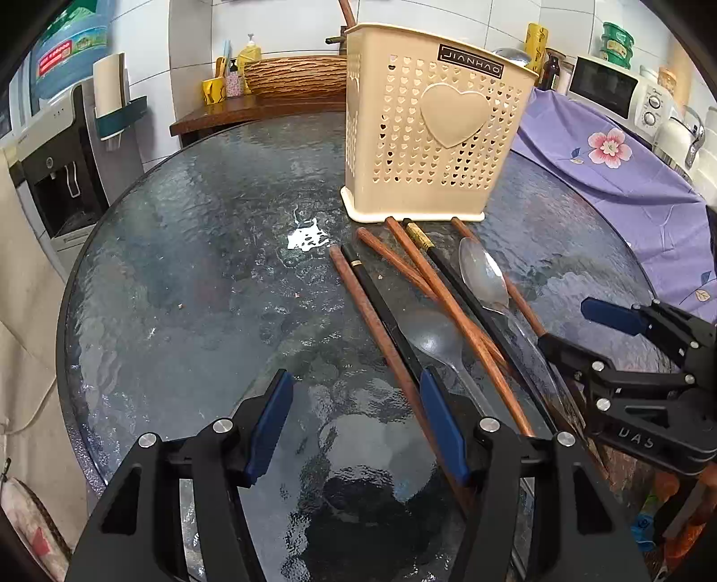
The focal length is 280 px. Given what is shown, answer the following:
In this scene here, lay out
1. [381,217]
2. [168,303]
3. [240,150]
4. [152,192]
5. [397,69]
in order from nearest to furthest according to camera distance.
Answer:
1. [397,69]
2. [168,303]
3. [381,217]
4. [152,192]
5. [240,150]

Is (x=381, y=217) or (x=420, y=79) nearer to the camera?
(x=420, y=79)

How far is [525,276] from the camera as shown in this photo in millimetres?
197

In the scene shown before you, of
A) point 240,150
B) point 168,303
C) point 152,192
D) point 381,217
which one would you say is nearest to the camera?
point 168,303

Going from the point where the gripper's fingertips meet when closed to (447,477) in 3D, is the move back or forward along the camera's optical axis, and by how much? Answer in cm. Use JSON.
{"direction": "back", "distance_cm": 2.7}

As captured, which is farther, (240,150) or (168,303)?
(240,150)

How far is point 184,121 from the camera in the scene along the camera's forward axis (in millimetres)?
539

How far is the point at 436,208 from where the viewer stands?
0.221m

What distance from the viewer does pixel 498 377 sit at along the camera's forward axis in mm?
126

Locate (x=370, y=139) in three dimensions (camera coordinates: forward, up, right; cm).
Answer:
(16.2, 10.8, 0.9)

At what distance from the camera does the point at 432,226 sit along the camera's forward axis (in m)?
0.223

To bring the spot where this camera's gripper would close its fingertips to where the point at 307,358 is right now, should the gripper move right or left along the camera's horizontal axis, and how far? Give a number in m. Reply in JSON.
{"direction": "left", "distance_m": 0.026}

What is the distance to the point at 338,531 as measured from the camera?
85 mm

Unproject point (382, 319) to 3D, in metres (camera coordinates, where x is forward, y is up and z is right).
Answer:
(0.151, -0.010, 0.014)

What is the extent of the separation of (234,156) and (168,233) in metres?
0.183

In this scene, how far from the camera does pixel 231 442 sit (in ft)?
0.218

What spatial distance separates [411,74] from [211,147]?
370 mm

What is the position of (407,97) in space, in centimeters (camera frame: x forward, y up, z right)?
(13.8, 13.0, 3.1)

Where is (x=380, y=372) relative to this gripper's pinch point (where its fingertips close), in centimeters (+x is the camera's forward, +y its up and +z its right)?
(0.7, -0.2, 1.2)

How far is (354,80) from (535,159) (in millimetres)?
763

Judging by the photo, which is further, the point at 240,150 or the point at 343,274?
the point at 240,150

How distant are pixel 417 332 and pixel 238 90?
1.093 meters

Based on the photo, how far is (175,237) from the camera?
19.6cm

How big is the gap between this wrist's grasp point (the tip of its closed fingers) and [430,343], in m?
0.042

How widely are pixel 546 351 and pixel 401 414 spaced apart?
97mm

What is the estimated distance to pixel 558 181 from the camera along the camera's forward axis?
0.407m

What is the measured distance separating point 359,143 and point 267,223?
98 mm
